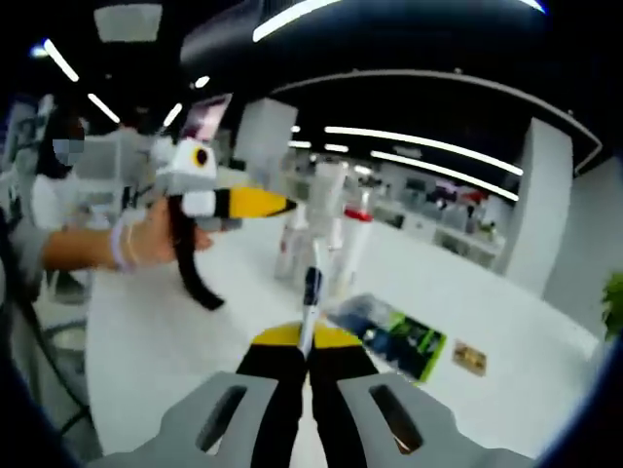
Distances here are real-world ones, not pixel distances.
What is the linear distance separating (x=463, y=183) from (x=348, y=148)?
2.867 meters

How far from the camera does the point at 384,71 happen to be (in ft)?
7.079

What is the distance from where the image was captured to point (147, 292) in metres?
0.195

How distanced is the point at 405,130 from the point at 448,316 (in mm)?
4661

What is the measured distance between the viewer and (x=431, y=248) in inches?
32.31

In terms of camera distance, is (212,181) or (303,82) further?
(303,82)

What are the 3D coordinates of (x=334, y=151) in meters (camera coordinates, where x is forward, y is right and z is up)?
(4.872, 0.640, 2.044)

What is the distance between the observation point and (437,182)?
3.824 meters

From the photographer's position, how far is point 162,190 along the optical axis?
0.641 ft

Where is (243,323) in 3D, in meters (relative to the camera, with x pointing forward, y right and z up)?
(0.210, -0.073, -0.101)

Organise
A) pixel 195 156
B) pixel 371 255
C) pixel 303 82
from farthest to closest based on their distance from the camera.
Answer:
1. pixel 303 82
2. pixel 371 255
3. pixel 195 156

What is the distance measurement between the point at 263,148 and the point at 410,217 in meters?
3.492

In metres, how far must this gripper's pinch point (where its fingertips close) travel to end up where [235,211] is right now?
0.123

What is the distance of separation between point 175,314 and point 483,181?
5108mm

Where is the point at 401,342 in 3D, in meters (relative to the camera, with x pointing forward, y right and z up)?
(0.221, 0.119, -0.140)

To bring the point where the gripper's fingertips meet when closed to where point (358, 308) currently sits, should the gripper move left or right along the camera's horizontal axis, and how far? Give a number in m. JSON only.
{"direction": "right", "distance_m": 0.062}

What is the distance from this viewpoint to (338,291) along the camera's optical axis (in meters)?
0.307

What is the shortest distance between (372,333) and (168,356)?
0.760 ft

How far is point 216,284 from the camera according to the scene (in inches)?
10.34

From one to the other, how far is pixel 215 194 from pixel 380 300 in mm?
291

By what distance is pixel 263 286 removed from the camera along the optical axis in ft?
0.954

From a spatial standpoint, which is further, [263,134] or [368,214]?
[263,134]

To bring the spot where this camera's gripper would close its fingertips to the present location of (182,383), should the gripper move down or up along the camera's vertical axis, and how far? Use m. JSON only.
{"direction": "down", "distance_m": 0.067}

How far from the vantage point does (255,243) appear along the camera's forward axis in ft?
1.436

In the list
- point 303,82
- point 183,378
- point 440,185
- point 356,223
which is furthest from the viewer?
point 440,185

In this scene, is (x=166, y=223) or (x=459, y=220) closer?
(x=166, y=223)

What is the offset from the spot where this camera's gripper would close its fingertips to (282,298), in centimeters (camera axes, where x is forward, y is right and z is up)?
(14.5, -4.7, -3.4)
